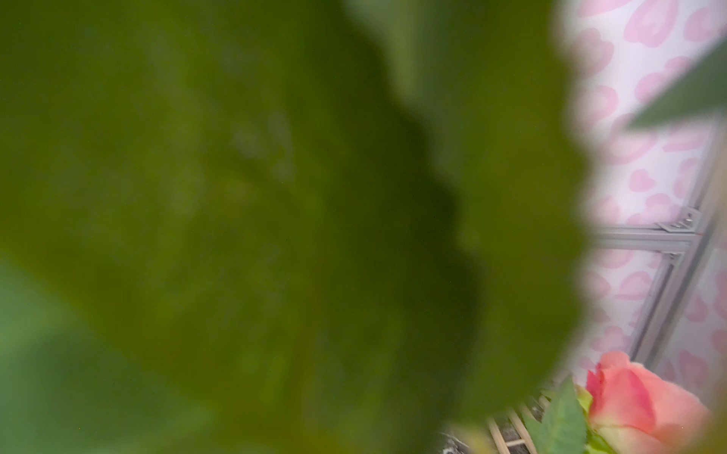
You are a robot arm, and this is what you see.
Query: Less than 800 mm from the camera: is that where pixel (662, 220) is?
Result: Yes
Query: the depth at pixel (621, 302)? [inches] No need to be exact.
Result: 20
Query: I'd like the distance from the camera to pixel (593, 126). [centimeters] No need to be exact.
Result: 41
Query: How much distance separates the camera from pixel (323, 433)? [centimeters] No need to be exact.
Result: 6
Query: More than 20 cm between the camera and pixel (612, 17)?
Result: Yes
